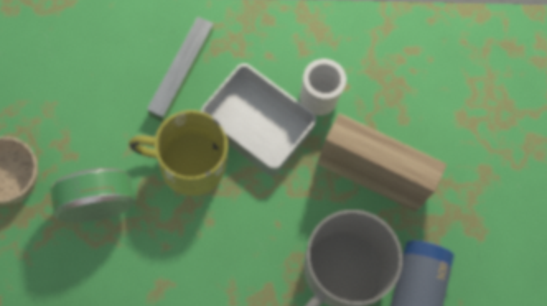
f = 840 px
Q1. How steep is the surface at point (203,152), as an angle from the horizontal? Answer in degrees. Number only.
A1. 0

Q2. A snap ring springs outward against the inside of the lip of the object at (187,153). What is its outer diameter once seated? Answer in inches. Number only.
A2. 2.8

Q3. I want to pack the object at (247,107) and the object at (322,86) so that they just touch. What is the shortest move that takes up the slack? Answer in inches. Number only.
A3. 0.4

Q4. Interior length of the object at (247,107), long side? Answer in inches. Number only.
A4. 4.1

